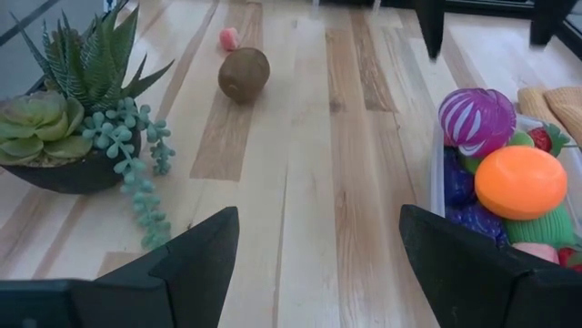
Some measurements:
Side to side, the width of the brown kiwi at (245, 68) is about 1.9 inches.
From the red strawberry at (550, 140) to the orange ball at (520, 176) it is 3.8 inches.
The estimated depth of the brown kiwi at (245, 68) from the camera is 12.4 inches.
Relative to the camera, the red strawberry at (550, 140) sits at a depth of 9.9 inches.
